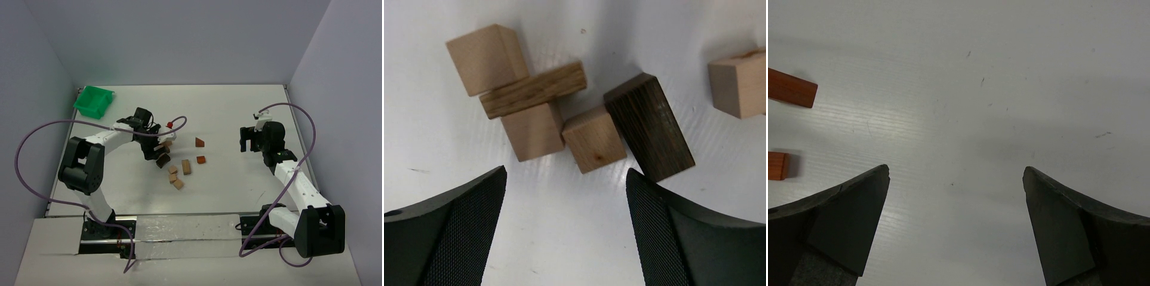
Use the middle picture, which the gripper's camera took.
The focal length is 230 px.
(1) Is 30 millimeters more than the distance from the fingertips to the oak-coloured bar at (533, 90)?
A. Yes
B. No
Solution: B
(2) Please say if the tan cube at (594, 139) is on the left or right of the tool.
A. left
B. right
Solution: B
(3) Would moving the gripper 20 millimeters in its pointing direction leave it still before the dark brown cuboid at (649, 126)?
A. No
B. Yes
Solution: A
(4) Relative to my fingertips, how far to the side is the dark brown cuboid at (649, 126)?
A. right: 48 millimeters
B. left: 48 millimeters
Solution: A
